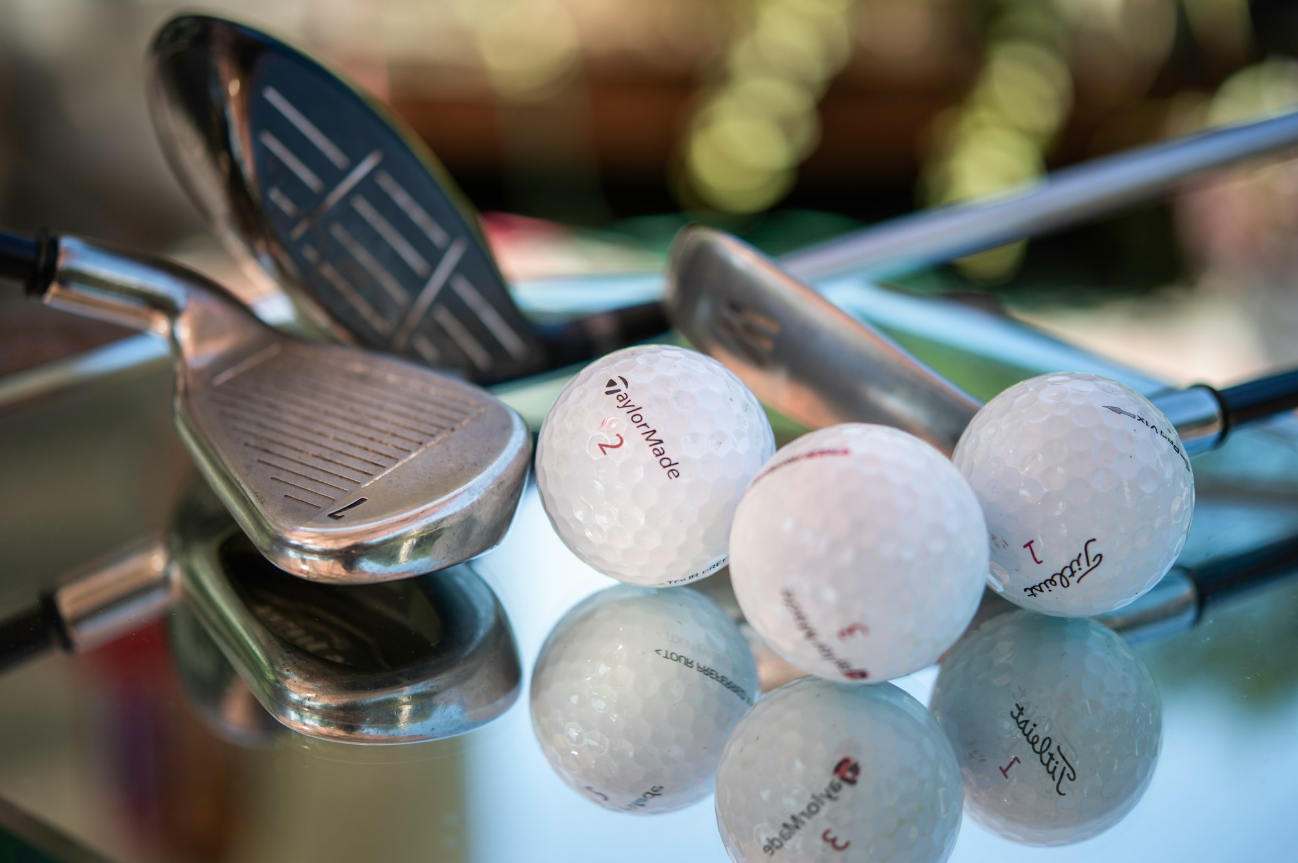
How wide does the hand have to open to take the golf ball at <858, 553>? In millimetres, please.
40 mm
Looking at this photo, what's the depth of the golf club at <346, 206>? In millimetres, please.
409 mm
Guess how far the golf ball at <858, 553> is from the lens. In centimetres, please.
26.8 cm
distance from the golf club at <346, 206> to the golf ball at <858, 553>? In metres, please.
0.188 m
